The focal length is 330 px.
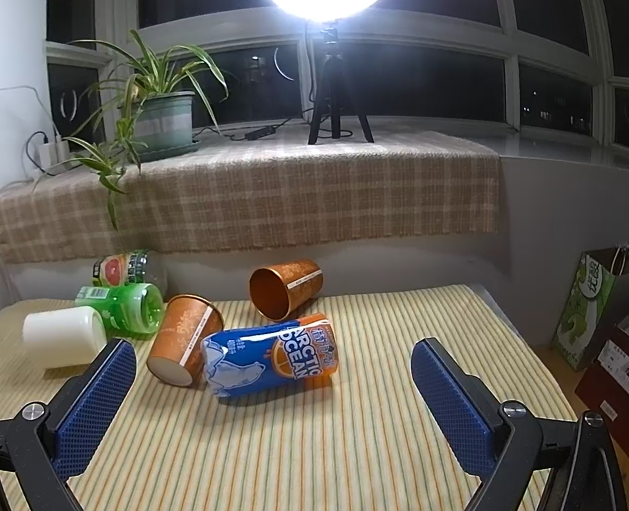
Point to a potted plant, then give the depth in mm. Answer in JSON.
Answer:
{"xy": [162, 120], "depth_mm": 496}

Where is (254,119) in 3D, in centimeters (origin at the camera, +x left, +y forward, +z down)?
(21.2, 112.8, -50.1)

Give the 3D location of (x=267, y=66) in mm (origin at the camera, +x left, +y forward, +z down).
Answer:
(155, 1042, -685)

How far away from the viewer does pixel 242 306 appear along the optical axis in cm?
45.0

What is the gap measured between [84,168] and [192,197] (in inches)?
13.00

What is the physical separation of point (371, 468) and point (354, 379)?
0.108m

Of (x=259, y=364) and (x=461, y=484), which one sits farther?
(x=259, y=364)

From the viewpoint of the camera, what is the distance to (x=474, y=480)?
0.202 meters

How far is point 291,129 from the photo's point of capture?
0.734m

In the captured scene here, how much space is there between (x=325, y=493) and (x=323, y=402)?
0.327 feet

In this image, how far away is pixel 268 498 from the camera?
0.203 metres

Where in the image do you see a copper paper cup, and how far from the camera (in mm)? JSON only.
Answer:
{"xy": [184, 342], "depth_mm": 302}

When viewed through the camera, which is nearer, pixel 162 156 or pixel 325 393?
pixel 325 393

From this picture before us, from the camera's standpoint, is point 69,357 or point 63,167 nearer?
point 69,357

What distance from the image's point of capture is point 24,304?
1.386 feet

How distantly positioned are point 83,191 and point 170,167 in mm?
156

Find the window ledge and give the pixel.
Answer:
(280, 200)

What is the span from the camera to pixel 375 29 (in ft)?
3.277

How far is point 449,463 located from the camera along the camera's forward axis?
22.2cm

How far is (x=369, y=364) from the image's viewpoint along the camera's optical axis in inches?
13.55
